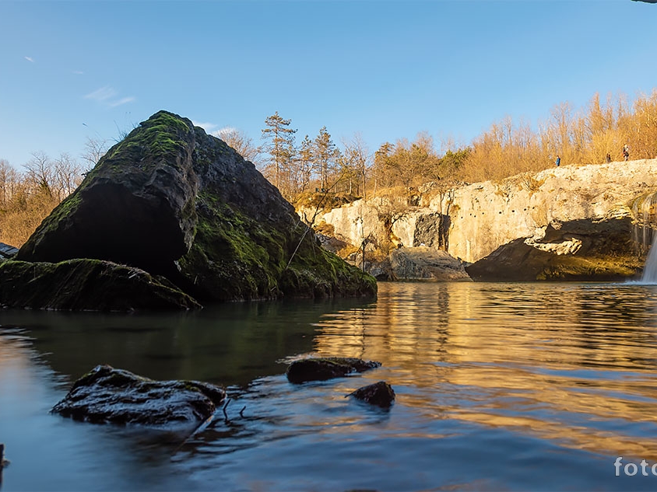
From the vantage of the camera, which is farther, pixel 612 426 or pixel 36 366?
pixel 36 366

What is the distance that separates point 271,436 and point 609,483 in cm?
154

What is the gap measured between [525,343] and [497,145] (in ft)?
206

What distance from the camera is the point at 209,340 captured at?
245 inches

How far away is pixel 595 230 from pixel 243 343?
32.5 meters

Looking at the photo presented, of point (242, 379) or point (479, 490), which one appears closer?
point (479, 490)

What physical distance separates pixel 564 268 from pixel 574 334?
108 feet

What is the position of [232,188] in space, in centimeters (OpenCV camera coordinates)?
(-303, -181, 1570)

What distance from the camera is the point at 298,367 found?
401 cm

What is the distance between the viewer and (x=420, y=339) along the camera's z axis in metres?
6.38

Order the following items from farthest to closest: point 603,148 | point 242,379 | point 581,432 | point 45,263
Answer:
point 603,148 > point 45,263 > point 242,379 > point 581,432

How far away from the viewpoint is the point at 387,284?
28352 millimetres

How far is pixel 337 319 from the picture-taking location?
892cm

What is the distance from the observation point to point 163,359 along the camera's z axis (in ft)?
16.1

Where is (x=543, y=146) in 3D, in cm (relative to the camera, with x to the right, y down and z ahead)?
(2531, -1174, 6014)

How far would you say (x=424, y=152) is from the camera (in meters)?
61.4

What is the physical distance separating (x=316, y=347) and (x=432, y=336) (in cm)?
168

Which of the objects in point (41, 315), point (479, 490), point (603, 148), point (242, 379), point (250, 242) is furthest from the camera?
point (603, 148)

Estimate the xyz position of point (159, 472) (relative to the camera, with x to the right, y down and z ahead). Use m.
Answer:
(-0.73, 0.98, 2.15)

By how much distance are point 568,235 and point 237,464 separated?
1436 inches

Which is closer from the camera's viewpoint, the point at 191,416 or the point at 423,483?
the point at 423,483

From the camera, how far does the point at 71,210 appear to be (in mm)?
10789

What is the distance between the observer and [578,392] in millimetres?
3483
